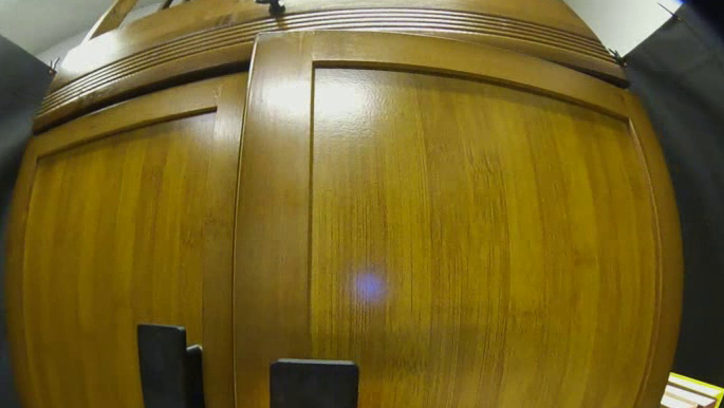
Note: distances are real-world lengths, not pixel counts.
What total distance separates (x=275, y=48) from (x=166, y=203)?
13.9cm

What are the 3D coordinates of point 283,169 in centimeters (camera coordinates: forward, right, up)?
(17.0, -3.9, 2.1)

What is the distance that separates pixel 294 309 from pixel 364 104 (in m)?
0.13

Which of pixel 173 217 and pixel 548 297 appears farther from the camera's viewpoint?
pixel 173 217

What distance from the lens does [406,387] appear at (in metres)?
0.15

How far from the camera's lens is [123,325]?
0.18 metres

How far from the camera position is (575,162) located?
7.49 inches

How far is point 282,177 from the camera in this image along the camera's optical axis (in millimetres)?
168

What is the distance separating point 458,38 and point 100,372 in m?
0.40

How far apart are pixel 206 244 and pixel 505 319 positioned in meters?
0.18

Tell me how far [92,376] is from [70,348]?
0.118 ft

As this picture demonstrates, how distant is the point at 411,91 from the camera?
193 millimetres

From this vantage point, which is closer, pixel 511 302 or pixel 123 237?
pixel 511 302

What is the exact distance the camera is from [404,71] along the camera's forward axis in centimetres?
19.7

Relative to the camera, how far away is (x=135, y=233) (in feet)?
0.65

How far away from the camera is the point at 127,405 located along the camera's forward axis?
0.523ft

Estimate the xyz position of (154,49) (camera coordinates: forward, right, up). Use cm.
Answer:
(24.9, -18.3, 18.4)

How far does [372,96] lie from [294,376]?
0.17 metres

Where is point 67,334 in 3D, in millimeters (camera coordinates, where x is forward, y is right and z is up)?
(176, -240, -107)

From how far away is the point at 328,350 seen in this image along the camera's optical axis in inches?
5.90

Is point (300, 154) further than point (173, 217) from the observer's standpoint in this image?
No
